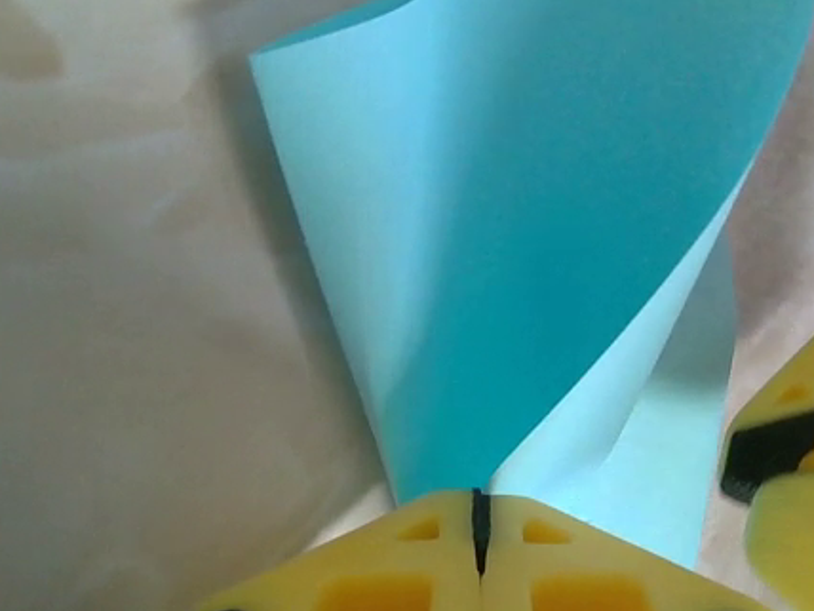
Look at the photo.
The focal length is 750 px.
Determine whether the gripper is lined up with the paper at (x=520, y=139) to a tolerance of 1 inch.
no

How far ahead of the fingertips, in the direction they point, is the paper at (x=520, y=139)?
1.9 centimeters or so.

